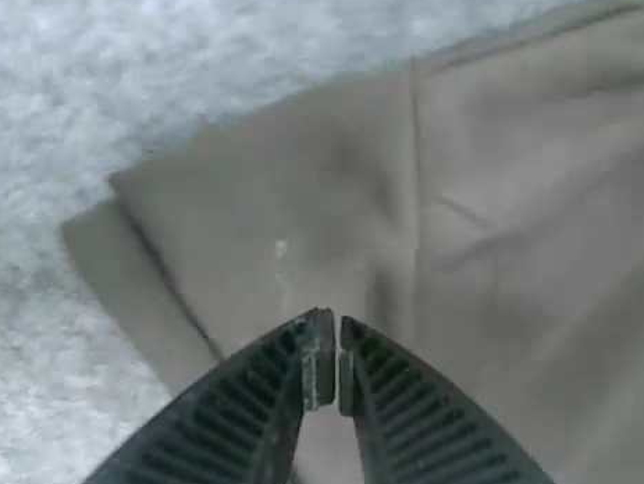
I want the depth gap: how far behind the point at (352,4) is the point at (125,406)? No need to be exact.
by 5 cm
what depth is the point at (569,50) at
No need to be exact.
Maybe 14 cm.
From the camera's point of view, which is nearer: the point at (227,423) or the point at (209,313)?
The point at (227,423).
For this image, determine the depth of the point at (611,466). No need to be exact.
It's roughly 17 cm from the lens.
